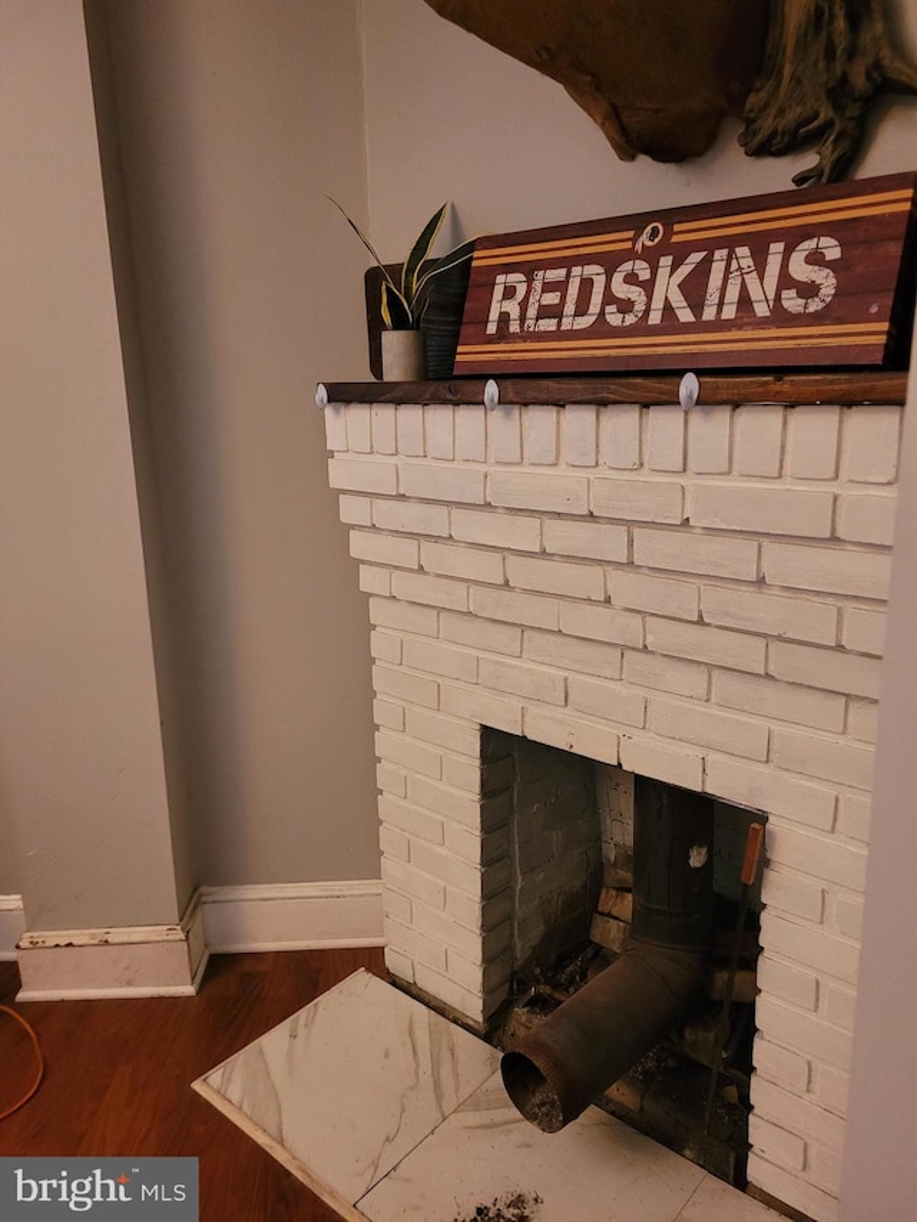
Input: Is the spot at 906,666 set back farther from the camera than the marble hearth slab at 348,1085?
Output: Nope
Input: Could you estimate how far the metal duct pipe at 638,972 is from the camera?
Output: Around 218.2 cm
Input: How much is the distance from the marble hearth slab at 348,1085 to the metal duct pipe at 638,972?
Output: Around 55.2 cm
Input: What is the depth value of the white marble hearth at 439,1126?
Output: Around 217.5 cm
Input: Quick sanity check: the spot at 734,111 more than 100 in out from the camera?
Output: Nope
